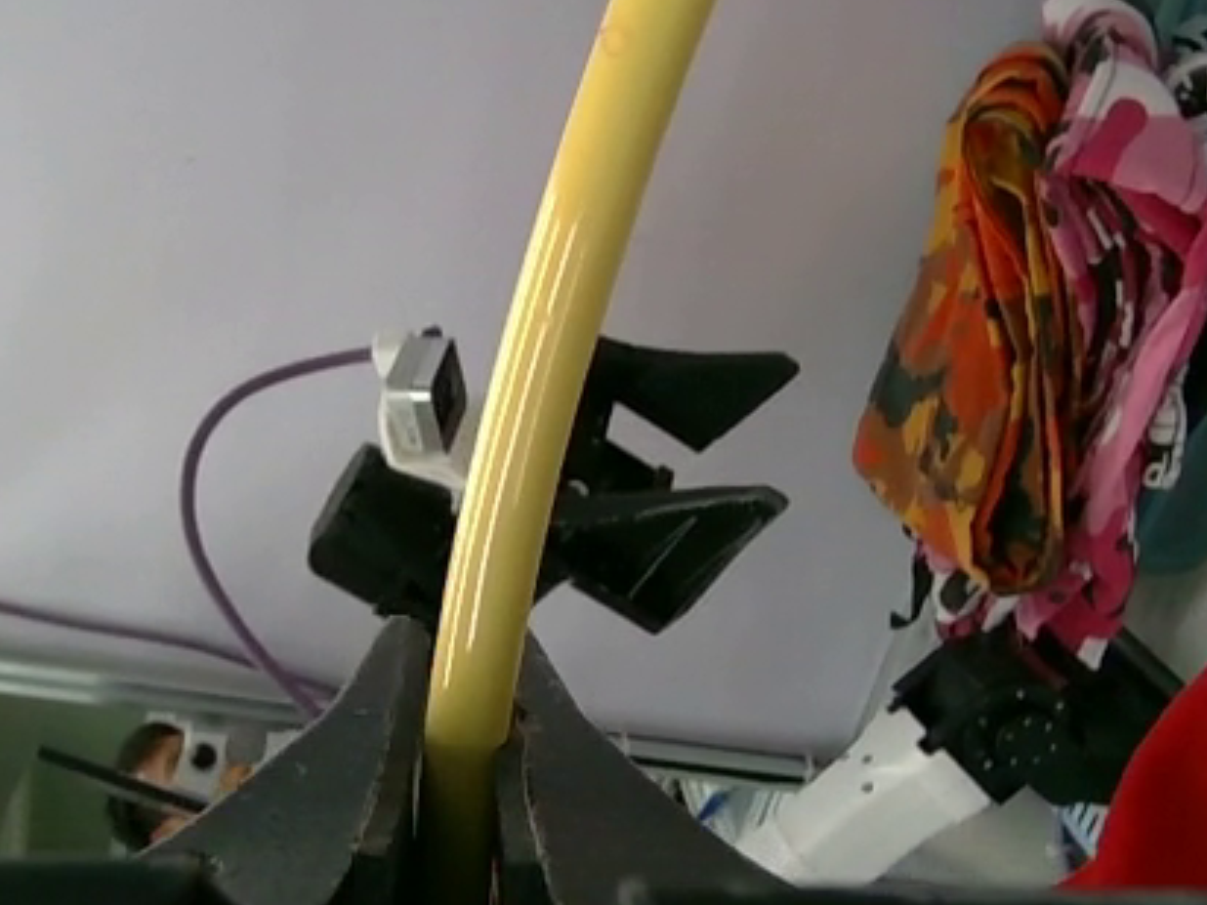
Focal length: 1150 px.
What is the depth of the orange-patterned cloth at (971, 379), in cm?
58.3
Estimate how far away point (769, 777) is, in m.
1.022
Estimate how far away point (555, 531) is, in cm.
48.7
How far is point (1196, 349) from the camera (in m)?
0.547
